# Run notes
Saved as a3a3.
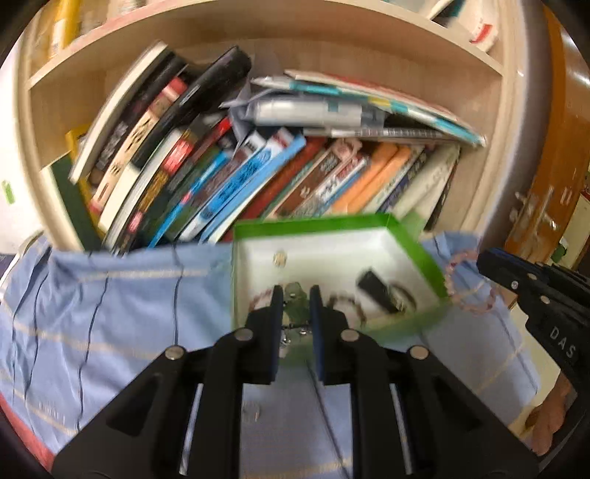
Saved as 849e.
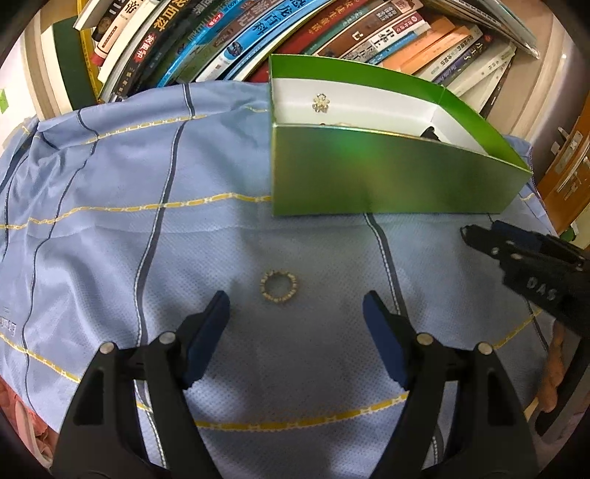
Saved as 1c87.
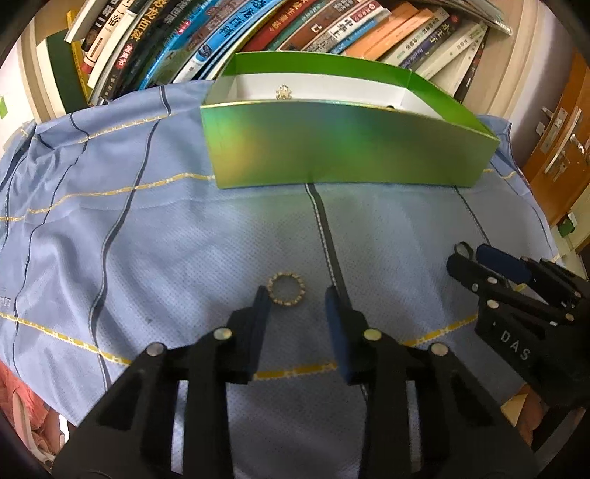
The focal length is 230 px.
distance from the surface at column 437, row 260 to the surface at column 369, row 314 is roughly 7.4 cm
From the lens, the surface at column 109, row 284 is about 11.5 cm away.
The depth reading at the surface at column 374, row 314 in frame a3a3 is 29.3 cm.
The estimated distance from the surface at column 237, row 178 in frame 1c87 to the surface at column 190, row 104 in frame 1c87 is 19.2 cm.
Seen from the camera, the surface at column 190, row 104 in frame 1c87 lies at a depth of 25.2 cm.
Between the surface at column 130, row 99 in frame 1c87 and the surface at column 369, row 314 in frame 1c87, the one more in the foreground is the surface at column 369, row 314 in frame 1c87.
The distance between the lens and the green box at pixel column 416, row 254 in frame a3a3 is 31.9 cm.
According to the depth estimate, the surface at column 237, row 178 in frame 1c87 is 16.5 cm from the camera.
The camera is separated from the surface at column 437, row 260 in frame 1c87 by 15.0 cm.
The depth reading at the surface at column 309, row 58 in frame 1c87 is 24.1 cm.
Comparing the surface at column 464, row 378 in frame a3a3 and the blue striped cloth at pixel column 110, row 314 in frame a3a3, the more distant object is the blue striped cloth at pixel column 110, row 314 in frame a3a3.
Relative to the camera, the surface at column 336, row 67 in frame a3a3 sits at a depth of 37.5 cm.
